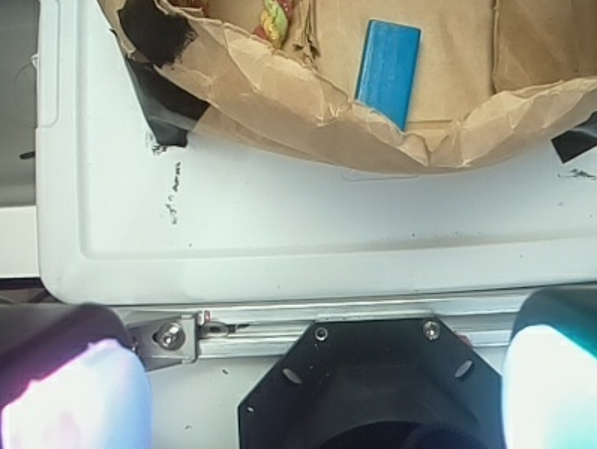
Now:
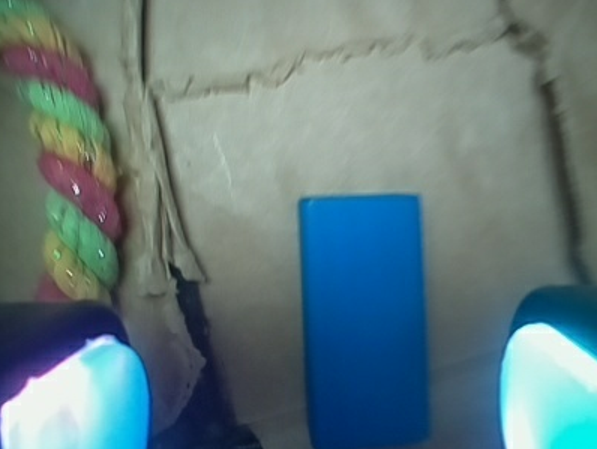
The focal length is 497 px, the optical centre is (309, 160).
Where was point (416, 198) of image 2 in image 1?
[420, 31]
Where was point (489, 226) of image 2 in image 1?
[454, 61]
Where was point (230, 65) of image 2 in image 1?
out of view
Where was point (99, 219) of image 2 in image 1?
[285, 9]
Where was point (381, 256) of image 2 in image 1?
[398, 51]
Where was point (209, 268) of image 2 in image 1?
[321, 50]
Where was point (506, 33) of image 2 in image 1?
out of view
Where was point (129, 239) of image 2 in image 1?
[291, 26]
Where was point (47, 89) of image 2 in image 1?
out of view
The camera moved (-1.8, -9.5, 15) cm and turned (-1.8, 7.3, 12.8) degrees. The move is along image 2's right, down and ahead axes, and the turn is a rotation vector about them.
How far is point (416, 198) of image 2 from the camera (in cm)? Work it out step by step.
Match in image 1: (420, 31)
Lens distortion: small
With the camera's turn undone = (420, 31) rotated by (1.8, -7.3, -12.8) degrees = (324, 2)
Shift in y = 2 − 198 = -196 px
Pixels from centre = 2 − 160 = -158 px
Depth = (focal length × move down − pixels from centre × move ahead) ÷ shift = (497 × (-9.5) − (-158) × 15) ÷ (-196) = (-4721.5 − (-2370)) ÷ (-196) = -2351.5 ÷ (-196) = 12.0 cm
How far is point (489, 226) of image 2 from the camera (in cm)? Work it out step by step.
Match in image 1: (454, 61)
Lens distortion: small
With the camera's turn undone = (454, 61) rotated by (1.8, -7.3, -12.8) degrees = (362, 25)
Shift in y = 25 − 226 = -201 px
Pixels from centre = 25 − 160 = -135 px
Depth = (focal length × move down − pixels from centre × move ahead) ÷ shift = (497 × (-9.5) − (-135) × 15) ÷ (-201) = (-4721.5 − (-2025)) ÷ (-201) = -2696.5 ÷ (-201) = 13.4 cm
